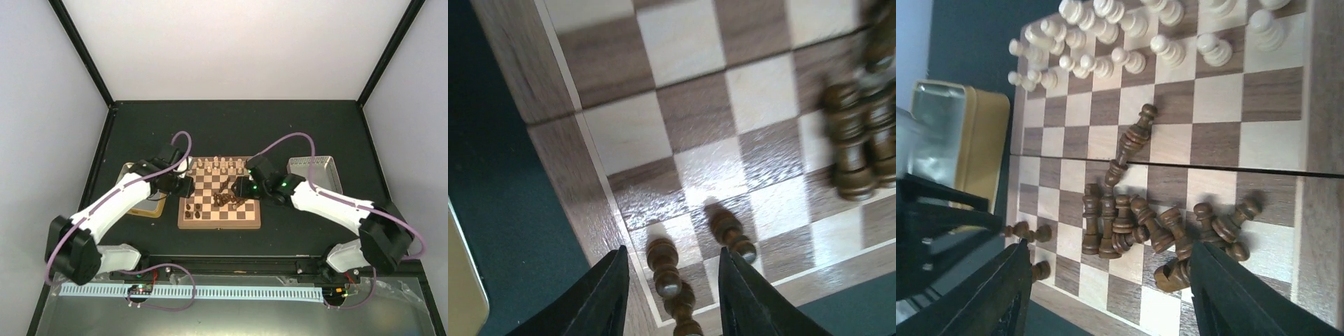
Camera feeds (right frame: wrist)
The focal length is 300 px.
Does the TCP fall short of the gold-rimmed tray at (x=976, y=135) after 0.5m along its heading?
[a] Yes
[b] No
[b] No
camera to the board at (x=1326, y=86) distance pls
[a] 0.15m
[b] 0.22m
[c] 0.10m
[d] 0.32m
[a] 0.15m
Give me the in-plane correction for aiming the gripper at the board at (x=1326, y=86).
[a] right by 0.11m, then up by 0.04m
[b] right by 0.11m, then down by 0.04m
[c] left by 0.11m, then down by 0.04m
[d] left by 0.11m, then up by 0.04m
[a] right by 0.11m, then up by 0.04m
